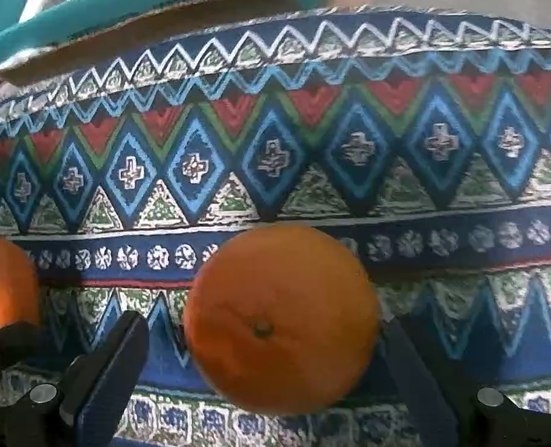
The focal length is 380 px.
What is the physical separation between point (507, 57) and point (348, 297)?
133 mm

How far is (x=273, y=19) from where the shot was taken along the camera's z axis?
0.167 meters

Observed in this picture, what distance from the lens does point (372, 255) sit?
154mm

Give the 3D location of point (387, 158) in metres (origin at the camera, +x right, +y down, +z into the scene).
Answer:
(0.047, -0.027, 0.152)

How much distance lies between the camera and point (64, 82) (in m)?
0.180

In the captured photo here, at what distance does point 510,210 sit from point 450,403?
10.4 cm

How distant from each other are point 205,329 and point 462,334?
0.337 ft

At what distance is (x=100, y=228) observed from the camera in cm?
17.7

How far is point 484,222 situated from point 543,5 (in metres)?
0.808

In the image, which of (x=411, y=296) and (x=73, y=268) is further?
(x=73, y=268)

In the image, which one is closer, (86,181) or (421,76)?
(421,76)

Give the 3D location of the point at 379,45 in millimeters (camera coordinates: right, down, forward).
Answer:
(47, -80, 154)

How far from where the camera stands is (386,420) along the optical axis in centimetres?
13.8

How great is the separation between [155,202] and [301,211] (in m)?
0.069

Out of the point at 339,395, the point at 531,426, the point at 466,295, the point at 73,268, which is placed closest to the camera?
the point at 531,426

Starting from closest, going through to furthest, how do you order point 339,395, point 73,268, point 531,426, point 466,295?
point 531,426, point 339,395, point 466,295, point 73,268

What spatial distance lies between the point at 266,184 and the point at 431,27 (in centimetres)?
10.9

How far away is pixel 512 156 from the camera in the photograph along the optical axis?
0.459 feet

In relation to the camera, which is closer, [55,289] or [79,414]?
[79,414]

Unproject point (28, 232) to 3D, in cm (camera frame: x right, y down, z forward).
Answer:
(-14.1, 0.5, 18.4)

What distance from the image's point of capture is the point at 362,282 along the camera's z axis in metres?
0.113

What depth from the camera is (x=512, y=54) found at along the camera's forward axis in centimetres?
13.7

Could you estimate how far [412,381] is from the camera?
89 mm
